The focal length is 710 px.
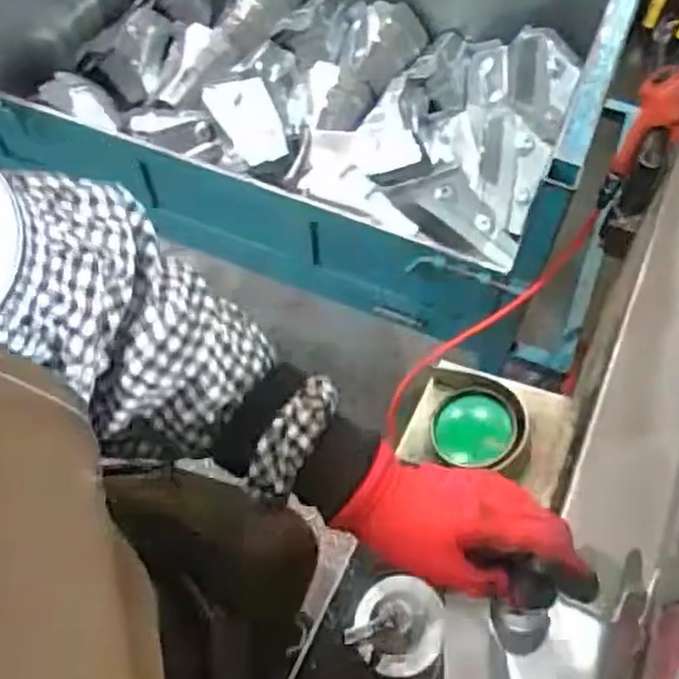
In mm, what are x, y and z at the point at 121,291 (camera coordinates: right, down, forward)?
(-106, -25, 363)

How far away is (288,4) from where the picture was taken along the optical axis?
136.5cm

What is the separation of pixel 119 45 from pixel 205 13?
17.9 centimetres

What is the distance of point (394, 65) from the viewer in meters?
1.35

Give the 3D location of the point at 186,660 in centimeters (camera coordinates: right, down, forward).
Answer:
(-8.1, 17.3, 41.3)

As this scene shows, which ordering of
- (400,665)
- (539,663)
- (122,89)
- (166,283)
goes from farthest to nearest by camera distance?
(122,89)
(400,665)
(539,663)
(166,283)

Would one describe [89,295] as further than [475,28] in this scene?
No

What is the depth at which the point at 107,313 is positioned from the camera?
1.213ft

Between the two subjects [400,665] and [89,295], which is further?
[400,665]

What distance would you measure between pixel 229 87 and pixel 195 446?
91.3 centimetres

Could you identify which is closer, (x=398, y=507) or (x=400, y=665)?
(x=398, y=507)

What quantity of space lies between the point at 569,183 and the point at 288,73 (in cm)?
68.9

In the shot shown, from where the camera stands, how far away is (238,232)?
114.1 cm

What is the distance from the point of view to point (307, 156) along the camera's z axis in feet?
3.60

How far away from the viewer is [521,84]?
129.3 centimetres

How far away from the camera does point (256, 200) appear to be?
105.3 centimetres

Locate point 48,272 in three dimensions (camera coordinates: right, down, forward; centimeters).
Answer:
(-12.5, -3.0, 31.9)

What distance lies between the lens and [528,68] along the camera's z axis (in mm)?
1272

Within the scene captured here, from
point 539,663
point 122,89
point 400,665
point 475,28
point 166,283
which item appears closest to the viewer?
point 166,283

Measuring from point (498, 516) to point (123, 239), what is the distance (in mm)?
244

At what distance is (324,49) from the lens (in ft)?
4.38

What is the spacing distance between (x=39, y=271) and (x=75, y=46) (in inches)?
44.53

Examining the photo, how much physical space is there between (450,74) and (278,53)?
1.076 ft
